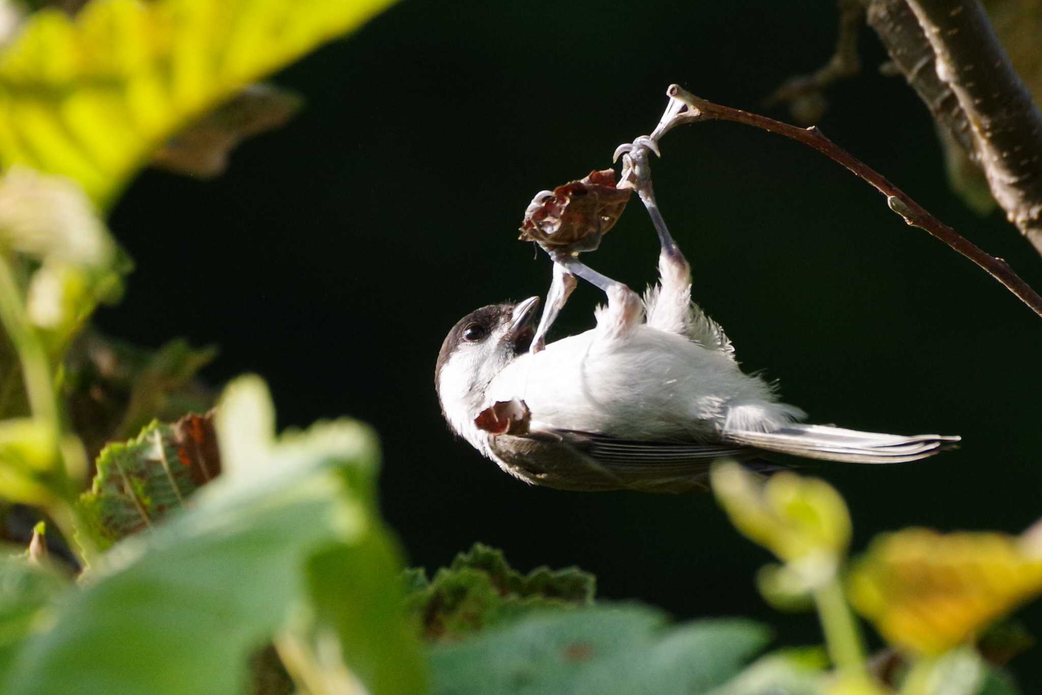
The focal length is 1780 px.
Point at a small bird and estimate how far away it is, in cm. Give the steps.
Location: (631, 397)
Opposite edges: (435, 372), (956, 439)
Size in the image = √((956 − 435)² + (439 − 372)²) = 525 px
True size ≈ 11.0 cm
Distance from the camera = focal length × true size / size in the image = 1780 × 11.0 / 525 = 37.3 cm
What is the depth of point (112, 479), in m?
0.219
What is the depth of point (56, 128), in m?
0.179
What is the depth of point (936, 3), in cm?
26.4
